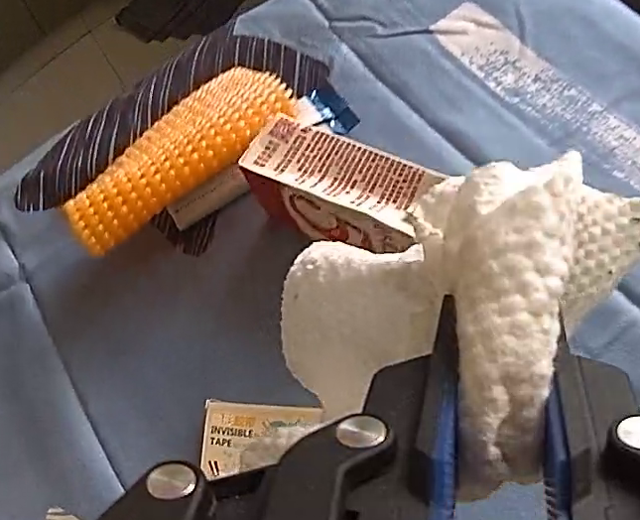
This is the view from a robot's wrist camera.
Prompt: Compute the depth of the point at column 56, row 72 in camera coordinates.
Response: 164.9 centimetres, roughly.

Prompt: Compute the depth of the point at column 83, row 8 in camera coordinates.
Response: 161.3 centimetres, roughly.

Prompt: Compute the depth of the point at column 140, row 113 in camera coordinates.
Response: 38.2 centimetres, roughly.

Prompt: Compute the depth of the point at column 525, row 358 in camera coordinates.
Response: 9.3 centimetres, roughly.

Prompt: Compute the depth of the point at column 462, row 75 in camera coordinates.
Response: 35.7 centimetres, roughly.

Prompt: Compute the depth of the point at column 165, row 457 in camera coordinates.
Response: 30.0 centimetres, roughly.

